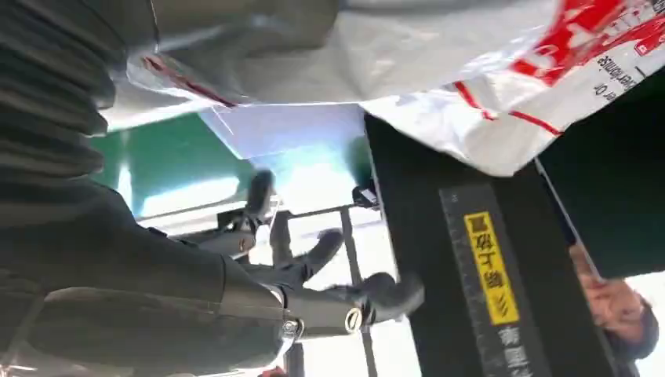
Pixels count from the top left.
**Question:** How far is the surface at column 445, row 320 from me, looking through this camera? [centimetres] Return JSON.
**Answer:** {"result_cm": 29.5}

